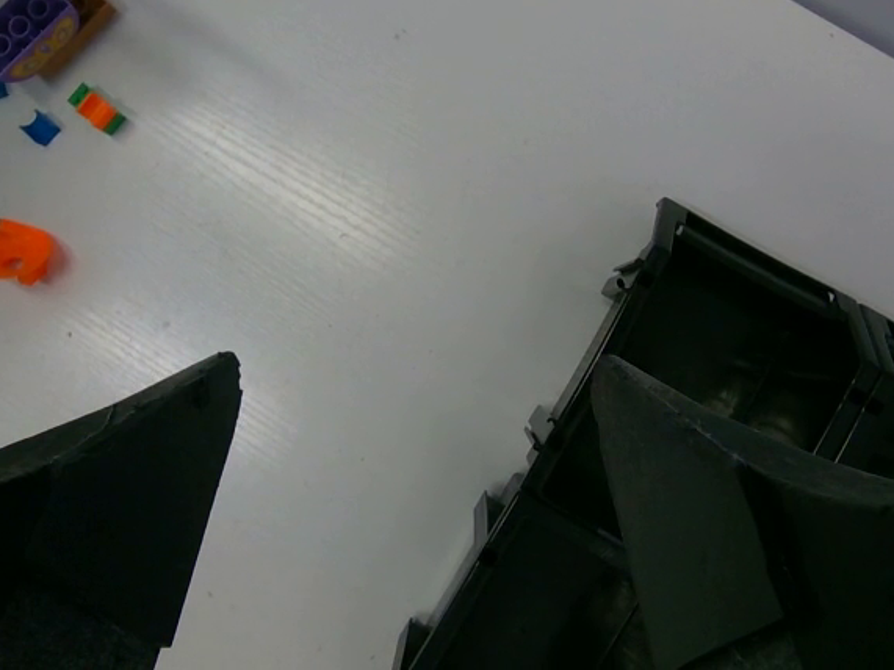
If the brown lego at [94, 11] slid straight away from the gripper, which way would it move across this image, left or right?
left

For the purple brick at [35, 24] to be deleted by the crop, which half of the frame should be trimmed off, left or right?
left

